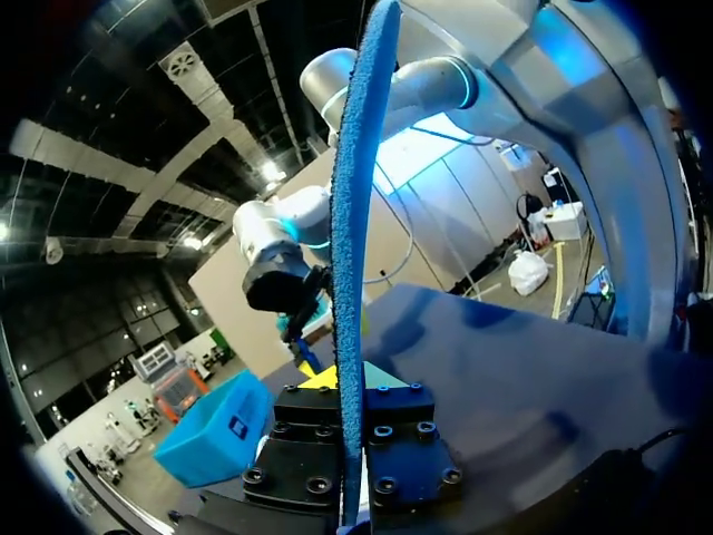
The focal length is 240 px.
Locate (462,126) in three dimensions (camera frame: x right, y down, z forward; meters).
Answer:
(0.255, -0.345, 0.434)

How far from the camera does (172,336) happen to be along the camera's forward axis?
5684 mm

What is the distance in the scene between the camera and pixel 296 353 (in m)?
0.313

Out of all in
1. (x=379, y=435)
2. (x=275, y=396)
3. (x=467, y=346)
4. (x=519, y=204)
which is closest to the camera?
(x=379, y=435)

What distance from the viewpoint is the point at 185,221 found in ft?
18.816

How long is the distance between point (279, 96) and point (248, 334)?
457.0 cm

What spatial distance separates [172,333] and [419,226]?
25.399 ft

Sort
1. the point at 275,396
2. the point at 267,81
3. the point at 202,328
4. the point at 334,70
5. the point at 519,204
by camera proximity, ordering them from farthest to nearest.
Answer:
the point at 202,328 > the point at 267,81 > the point at 519,204 > the point at 275,396 > the point at 334,70

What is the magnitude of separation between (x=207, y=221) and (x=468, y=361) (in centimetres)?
763.4

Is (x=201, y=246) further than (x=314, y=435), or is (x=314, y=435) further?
(x=201, y=246)

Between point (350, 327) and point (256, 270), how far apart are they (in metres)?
0.257

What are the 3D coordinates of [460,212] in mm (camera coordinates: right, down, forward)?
(1093, -627, 2204)

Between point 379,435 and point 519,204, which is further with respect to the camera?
point 519,204

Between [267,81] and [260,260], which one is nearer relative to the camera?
[260,260]

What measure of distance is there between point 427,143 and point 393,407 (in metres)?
1.906

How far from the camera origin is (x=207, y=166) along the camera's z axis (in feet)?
15.141

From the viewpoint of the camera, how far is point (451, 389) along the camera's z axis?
12.10 inches

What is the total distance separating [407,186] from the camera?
2106 mm

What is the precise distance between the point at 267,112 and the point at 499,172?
4.706 meters

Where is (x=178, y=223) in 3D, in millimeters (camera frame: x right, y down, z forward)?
(-5310, -1497, 5550)

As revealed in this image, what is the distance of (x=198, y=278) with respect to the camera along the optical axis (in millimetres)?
2330

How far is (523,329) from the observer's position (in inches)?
11.95

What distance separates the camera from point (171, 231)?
5536 mm
